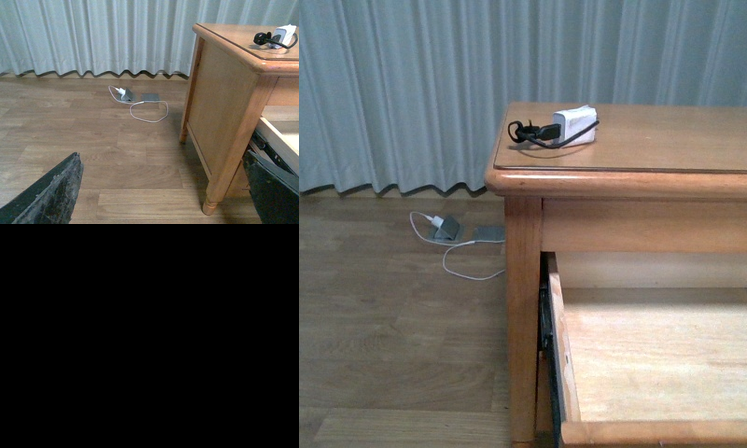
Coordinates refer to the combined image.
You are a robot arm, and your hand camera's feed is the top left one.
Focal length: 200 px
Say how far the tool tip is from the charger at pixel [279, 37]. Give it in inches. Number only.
16.4

